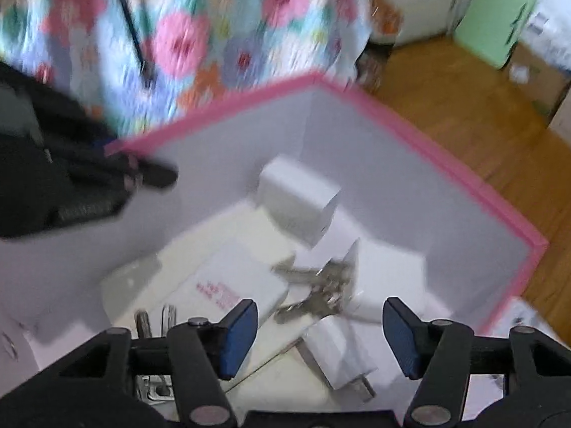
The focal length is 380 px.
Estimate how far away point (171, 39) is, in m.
0.666
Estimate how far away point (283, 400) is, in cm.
21.0
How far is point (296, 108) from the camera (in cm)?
28.0
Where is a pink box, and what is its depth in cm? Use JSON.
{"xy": [18, 302], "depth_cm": 18.5}
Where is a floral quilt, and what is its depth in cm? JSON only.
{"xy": [219, 30], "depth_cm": 78.0}
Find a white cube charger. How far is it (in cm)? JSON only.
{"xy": [300, 200], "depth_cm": 27.1}
